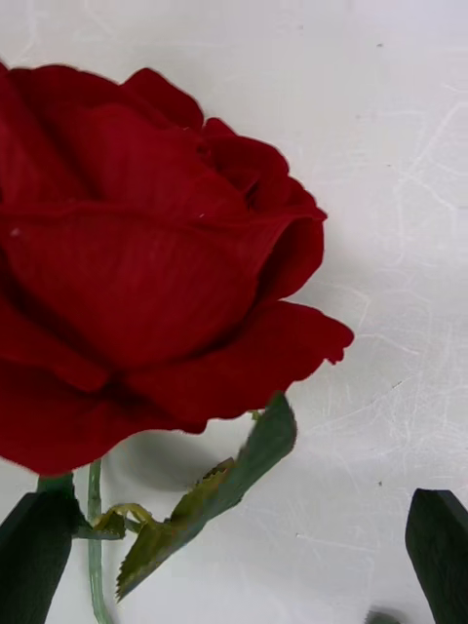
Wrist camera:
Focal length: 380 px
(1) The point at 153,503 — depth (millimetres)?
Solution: 163 mm.
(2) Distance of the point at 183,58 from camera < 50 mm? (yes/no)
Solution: No.
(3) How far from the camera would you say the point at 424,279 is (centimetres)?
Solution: 12.4 cm.
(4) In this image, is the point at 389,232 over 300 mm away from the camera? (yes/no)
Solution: No.
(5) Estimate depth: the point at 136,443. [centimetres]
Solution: 15.2 cm.
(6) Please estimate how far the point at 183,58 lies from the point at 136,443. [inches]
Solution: 5.2 in.
